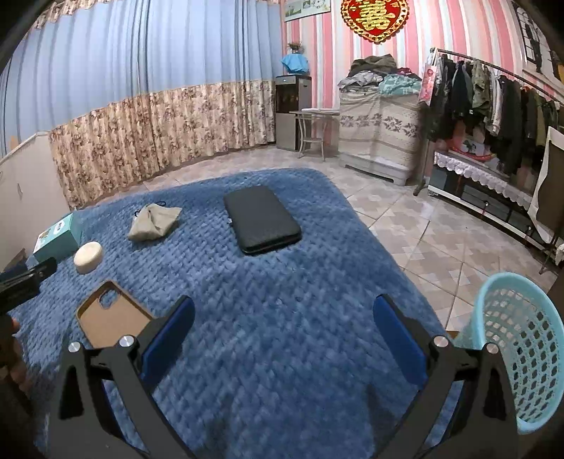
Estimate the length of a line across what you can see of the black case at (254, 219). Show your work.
Physical span ≈ 7.9 cm
Edges: (233, 227), (286, 209)
Apparent span = √((286 − 233)² + (227 − 209)²) = 56 px
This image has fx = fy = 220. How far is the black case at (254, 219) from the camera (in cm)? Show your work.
Depth = focal length × physical span ÷ apparent span = 220 × 7.9 ÷ 56 = 31.0 cm
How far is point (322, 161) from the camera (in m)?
2.276
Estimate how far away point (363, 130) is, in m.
1.738
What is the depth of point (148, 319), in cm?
17.4
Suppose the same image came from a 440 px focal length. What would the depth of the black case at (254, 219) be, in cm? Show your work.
Depth = focal length × physical span ÷ apparent span = 440 × 7.9 ÷ 56 = 62.1 cm
